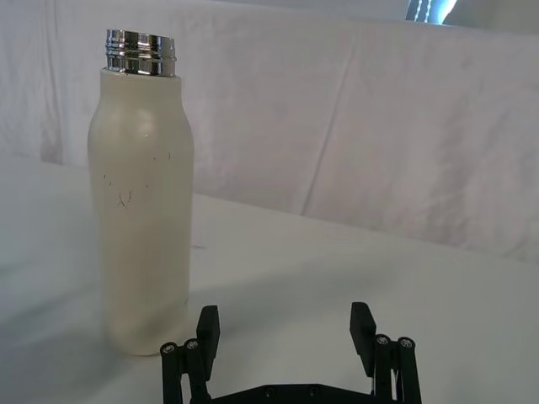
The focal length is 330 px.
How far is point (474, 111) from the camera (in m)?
0.487
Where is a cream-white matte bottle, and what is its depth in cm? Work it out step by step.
Location: (139, 136)
Opposite edges: (92, 192), (191, 192)
Span in the image = 191 − 92 = 99 px
Actual span ≈ 6.0 cm
Distance from the camera = focal length × actual span / span in the image = 330 × 6.0 / 99 = 20.0 cm
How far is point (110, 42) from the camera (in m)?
0.181
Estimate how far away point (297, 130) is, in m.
0.550
